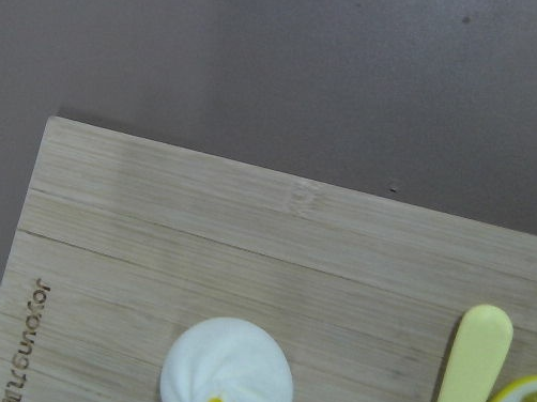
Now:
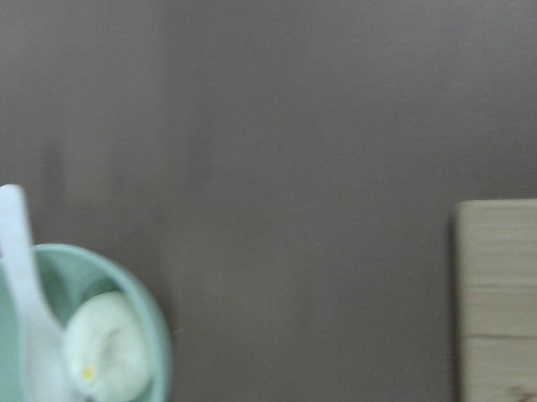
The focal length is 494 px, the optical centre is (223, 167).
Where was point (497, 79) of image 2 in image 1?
[234, 7]
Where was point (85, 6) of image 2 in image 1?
out of view
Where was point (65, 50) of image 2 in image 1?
out of view
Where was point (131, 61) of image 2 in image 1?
out of view
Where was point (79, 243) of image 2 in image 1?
out of view
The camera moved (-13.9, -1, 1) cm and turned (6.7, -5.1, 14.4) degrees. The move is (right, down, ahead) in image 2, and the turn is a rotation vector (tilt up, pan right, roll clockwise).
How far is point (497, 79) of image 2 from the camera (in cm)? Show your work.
Same point in image 1: (234, 7)
Lens distortion: small
Corrected for the turn = (234, 7) rotated by (-6.7, 5.1, -14.4) degrees = (245, 65)
Disparity in x = 245 − 497 = -252 px
Pixels from centre = 245 − 223 = 22 px
Depth = (focal length × move right − pixels from centre × move ahead) / disparity = (494 × (-13.9) − 22 × 1) / (-252) = (-6866.6 − 22) / (-252) = -6888.6 / (-252) = 27.3 cm
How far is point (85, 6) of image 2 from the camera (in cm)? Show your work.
Same point in image 1: out of view, so can't triangulate
Depth ≈ 35.0 cm
